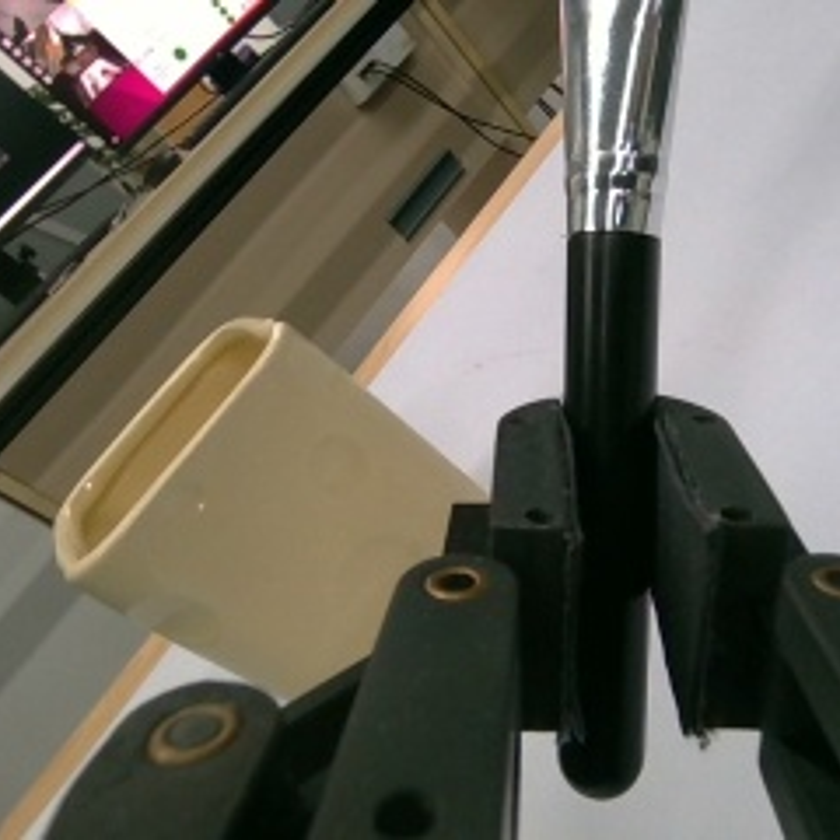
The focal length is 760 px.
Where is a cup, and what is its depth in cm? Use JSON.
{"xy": [246, 509], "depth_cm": 18.6}
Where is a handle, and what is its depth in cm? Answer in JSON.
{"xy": [610, 330], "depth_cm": 9.1}
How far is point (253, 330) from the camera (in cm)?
21.8
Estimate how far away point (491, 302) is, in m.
0.403
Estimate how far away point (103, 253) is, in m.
1.264
